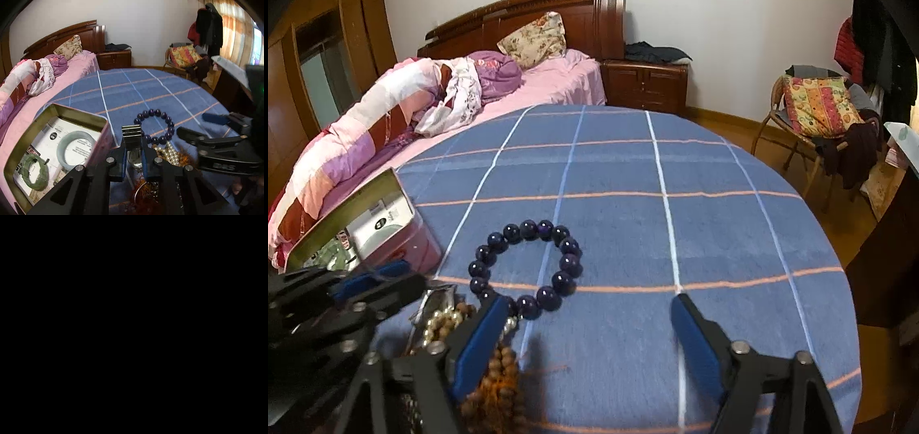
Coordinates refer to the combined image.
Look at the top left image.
Determine whether point (94, 40) is positioned at a distance of less than 200 cm from the camera. True or false?
True
If I drew a straight line from point (107, 88) to the red tassel at (143, 186), how long would it be (centimeters)? No need to be exact.
25 cm
Camera-wise, point (147, 36) or the tin at (102, 121), which is closer?
The tin at (102, 121)
does the red tassel at (143, 186) sit closer to the lens than point (176, 143) does
True or false?
True
How big is the depth gap between point (58, 78) and the watch at (135, 157) (centimeters)? No need to be exact.
60 cm
